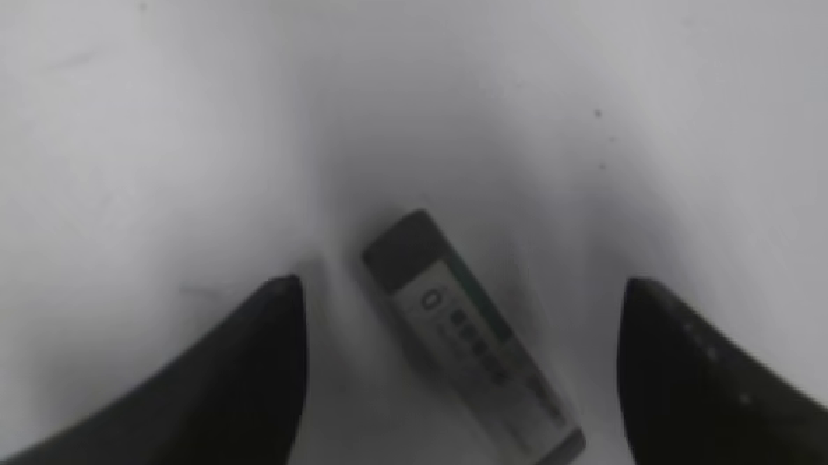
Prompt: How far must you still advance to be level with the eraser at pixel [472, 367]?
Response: 1.6 centimetres.

